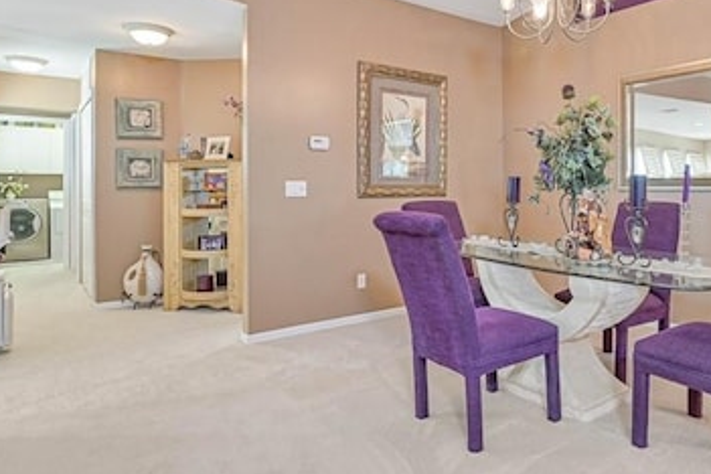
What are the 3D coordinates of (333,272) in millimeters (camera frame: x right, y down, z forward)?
(-128, 263, 4294)

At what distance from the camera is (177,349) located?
13.0ft

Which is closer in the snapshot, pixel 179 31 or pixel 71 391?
pixel 71 391

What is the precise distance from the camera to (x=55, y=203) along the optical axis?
8920 millimetres

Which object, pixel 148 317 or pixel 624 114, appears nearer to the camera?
pixel 624 114

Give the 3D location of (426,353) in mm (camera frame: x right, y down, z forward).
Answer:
(346, 526, 2447)

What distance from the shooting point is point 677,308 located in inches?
142

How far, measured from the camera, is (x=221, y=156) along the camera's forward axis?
5169mm

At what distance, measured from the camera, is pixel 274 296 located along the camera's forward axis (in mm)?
4049

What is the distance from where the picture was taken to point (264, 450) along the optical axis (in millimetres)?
2392

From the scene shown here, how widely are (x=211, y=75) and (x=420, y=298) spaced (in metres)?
4.15

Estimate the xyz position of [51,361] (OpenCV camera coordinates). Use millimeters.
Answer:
(-1830, 753, 3844)

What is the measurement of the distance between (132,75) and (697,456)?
5.46 m

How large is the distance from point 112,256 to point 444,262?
422 centimetres

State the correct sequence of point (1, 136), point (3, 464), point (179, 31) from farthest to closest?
point (1, 136)
point (179, 31)
point (3, 464)

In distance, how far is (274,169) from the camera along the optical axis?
3999mm

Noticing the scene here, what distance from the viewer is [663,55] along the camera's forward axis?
352 cm

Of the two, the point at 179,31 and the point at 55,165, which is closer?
the point at 179,31

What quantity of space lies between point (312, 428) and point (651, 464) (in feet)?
4.76

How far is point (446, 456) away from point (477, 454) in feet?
0.41

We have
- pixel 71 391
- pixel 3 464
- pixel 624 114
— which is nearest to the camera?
pixel 3 464

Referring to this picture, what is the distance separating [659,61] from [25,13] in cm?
471

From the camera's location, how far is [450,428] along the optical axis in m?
2.42
